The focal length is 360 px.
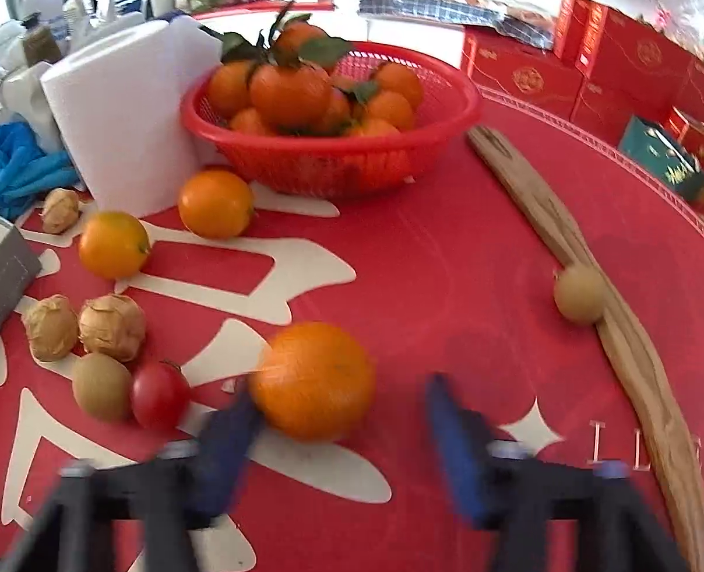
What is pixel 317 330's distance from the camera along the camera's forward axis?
10.5cm

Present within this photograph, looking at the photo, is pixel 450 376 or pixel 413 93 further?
pixel 413 93

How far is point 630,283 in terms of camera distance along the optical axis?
15.7 centimetres

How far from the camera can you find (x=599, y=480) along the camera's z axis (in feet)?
0.201

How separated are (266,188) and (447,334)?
12.4 cm

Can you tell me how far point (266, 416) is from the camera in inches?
3.98

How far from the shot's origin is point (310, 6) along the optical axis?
115.8 cm

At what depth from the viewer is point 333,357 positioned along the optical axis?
99 millimetres

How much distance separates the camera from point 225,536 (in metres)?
0.091

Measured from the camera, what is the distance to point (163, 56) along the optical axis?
0.431ft

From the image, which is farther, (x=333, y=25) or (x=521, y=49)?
(x=333, y=25)

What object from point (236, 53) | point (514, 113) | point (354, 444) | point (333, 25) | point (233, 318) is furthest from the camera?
point (333, 25)

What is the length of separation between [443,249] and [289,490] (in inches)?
4.83

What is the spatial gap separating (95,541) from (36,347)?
4.31 inches

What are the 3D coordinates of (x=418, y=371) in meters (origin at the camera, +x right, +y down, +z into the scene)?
(0.025, 0.031, 0.129)

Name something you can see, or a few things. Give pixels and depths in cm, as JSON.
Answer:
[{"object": "wooden stick", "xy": [633, 332], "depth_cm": 12.9}, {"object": "orange", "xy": [313, 382], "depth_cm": 9.5}, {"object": "paper roll", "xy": [126, 122], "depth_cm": 13.6}, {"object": "cherry tomato", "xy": [159, 395], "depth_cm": 10.2}]

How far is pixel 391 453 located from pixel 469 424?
0.115ft

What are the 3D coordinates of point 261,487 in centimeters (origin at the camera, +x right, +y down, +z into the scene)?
(-2.9, 6.6, 10.2)
